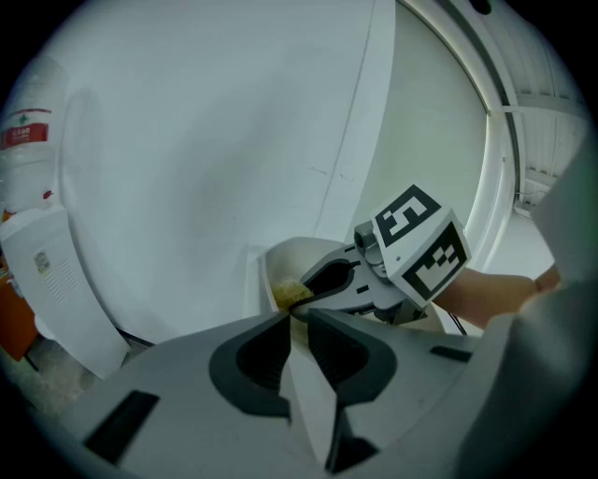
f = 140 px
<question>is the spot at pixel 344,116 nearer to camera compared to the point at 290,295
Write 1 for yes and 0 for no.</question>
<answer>0</answer>
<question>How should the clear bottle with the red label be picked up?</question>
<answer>Around its body, without squeezing hard</answer>
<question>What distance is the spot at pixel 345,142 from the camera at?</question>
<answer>28.4 cm</answer>
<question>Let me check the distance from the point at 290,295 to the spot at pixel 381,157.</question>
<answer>44.2 cm</answer>
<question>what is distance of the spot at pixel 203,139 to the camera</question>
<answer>22.3 cm</answer>
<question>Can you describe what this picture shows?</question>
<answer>A fisheye view from a gripper over a white surface, with a second gripper carrying black-and-white square markers reaching to a yellowish item in a pale container, and a bottle with a red label off to the left.</answer>
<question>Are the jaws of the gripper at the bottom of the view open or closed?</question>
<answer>They look closed or very nearly closed.</answer>
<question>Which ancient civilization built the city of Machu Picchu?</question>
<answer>The Inca</answer>
